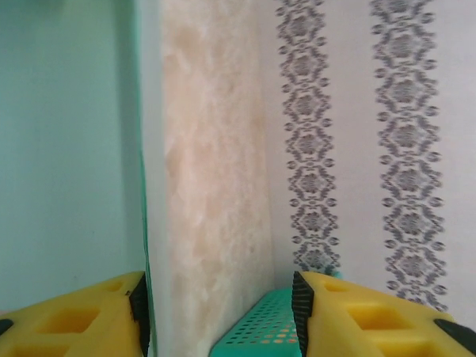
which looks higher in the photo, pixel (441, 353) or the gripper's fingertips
the gripper's fingertips

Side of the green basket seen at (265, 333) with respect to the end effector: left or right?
right

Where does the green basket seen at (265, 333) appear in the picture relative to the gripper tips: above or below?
below

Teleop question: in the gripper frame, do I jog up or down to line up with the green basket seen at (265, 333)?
down

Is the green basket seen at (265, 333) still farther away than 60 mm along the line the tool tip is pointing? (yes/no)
yes

